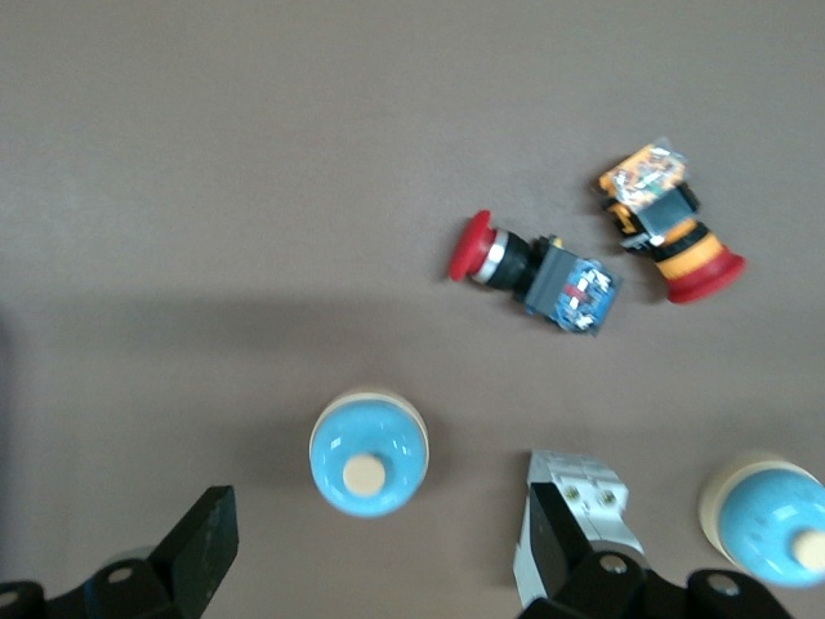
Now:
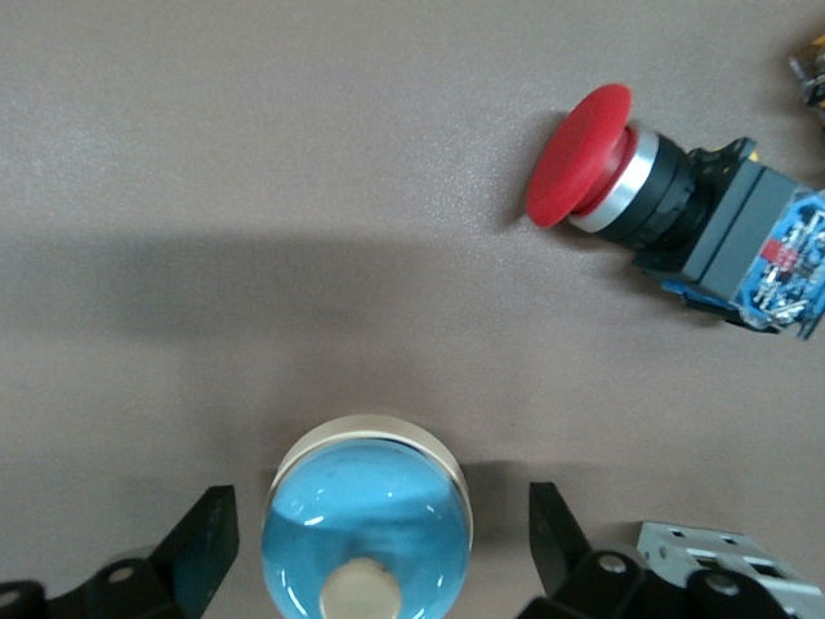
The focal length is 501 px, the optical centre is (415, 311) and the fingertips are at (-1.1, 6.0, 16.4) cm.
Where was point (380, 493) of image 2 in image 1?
[375, 424]
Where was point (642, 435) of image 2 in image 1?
[527, 396]
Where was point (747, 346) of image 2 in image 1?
[583, 343]
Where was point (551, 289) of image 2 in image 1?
[469, 314]
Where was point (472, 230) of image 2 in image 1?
[423, 282]
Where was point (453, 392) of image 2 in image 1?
[416, 374]
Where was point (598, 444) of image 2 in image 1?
[502, 402]
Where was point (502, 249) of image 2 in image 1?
[440, 293]
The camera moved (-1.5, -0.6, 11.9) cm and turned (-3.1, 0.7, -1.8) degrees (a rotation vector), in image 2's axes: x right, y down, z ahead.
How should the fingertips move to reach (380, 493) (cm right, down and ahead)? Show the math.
In image 1: (375, 424)
Lens distortion: small
Corrected for the turn = (375, 424) rotated by (3.1, -0.7, 1.8) degrees = (366, 395)
Disparity in y = 395 - 493 = -98 px
Pixels from centre = 395 - 311 = 84 px
Depth = (focal length · move down - pixels from centre · move ahead) / disparity = (501 · (-0.6) - 84 · 11.9) / (-98) = (-300.6 - 999.6) / (-98) = -1300.2 / (-98) = 13.3 cm
Right of the camera = (x - centre x) · depth / focal length = (380 - 415) · 13.3 / 501 = -0.9 cm
Down from the camera = (y - centre y) · depth / focal length = (493 - 311) · 13.3 / 501 = 4.8 cm
Offset = (right, down, depth) - fingertips = (-0.9, 4.8, 13.3) - (-1.1, 6.0, 16.4) = (0.2, -1.2, -3.1) cm
Would closing now pinch that exact spot? maybe
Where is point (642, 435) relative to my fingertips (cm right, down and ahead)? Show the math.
In image 1: (527, 396)
Lens distortion: small
Corrected for the turn = (527, 396) rotated by (3.1, -0.7, 1.8) degrees = (517, 371)
Disparity in x = 517 - 642 = -125 px
Pixels from centre = 517 - 415 = 102 px
Depth = (focal length · move right - pixels from centre · move ahead) / disparity = (501 · (-1.5) - 102 · 11.9) / (-125) = (-751.5 - 1213.8) / (-125) = -1965.3 / (-125) = 15.7 cm
Right of the camera = (x - centre x) · depth / focal length = (642 - 415) · 15.7 / 501 = 7.1 cm
Down from the camera = (y - centre y) · depth / focal length = (435 - 311) · 15.7 / 501 = 3.9 cm
Offset = (right, down, depth) - fingertips = (7.1, 3.9, 15.7) - (-1.1, 6.0, 16.4) = (8.2, -2.1, -0.7) cm
Would closing now pinch that exact spot? no
